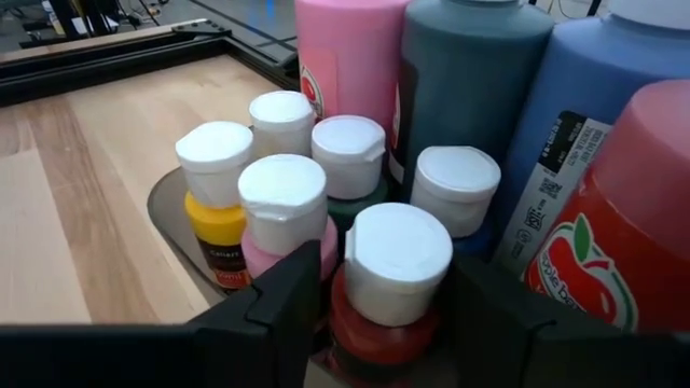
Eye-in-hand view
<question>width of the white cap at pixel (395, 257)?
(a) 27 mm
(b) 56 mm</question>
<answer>a</answer>
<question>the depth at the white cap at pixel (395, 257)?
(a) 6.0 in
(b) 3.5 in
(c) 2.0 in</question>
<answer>b</answer>
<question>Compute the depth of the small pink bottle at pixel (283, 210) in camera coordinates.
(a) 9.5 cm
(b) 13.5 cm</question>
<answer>a</answer>
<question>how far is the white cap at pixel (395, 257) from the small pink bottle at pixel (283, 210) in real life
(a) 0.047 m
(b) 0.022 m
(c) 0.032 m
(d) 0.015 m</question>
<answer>c</answer>
